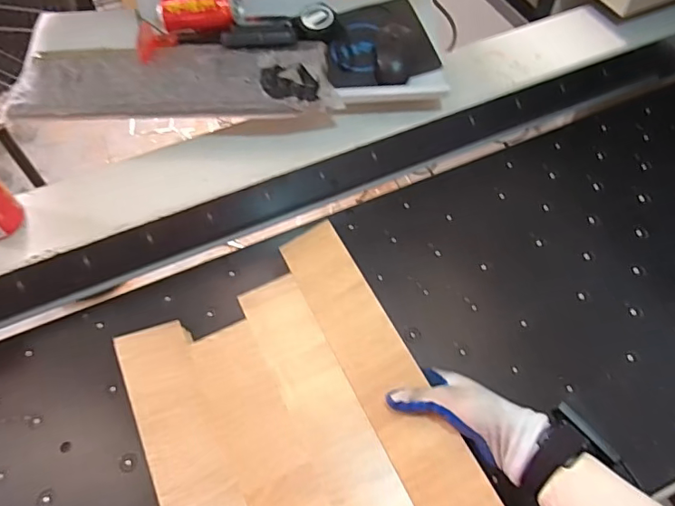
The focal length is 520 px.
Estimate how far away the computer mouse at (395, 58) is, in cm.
75.1
